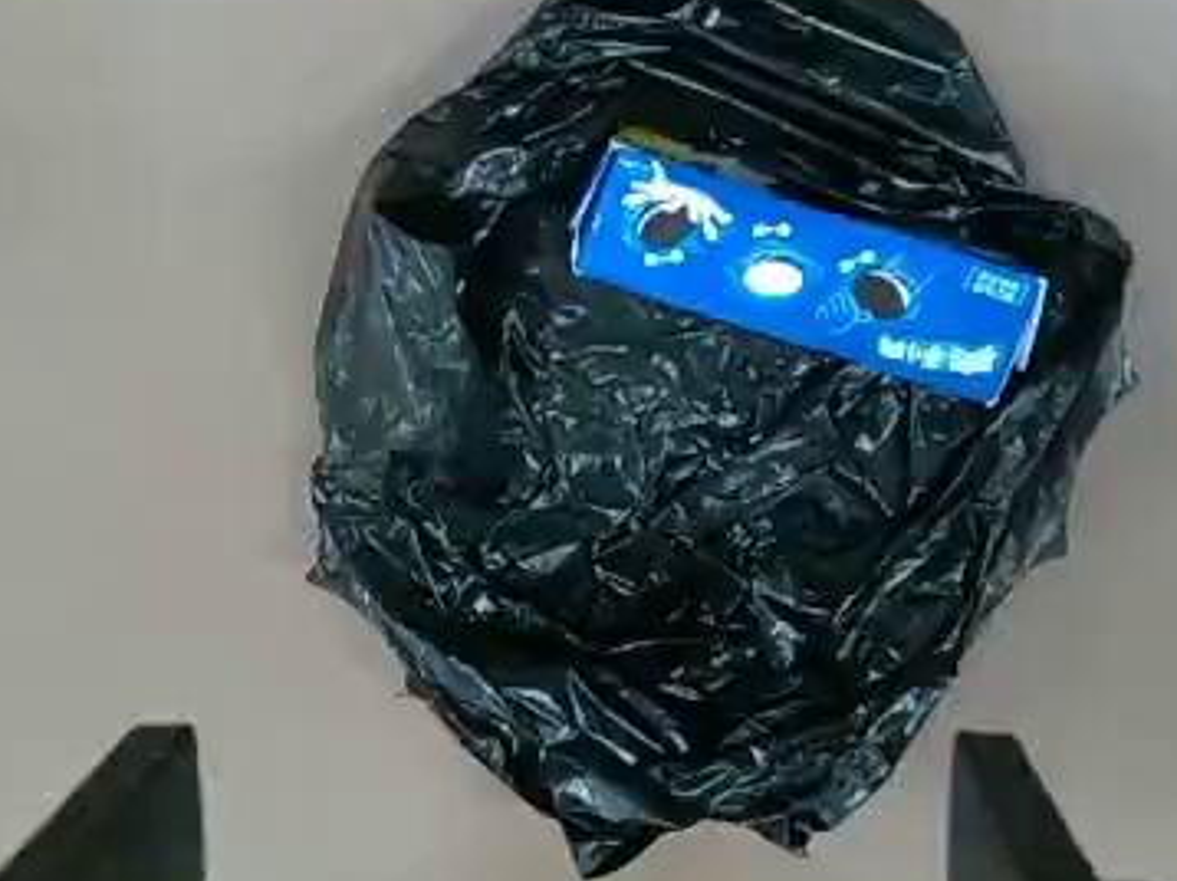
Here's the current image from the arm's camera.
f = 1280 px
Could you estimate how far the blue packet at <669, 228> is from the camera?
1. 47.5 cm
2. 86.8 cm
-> 1
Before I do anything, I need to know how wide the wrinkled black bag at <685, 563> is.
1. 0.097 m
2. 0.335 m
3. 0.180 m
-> 2
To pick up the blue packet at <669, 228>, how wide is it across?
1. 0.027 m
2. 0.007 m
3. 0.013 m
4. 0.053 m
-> 4
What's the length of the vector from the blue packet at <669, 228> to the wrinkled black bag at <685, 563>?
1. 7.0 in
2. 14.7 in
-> 1
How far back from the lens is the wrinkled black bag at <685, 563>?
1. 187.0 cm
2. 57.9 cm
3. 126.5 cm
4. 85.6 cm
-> 2
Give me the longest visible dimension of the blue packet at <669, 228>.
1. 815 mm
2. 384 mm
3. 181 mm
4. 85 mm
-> 3
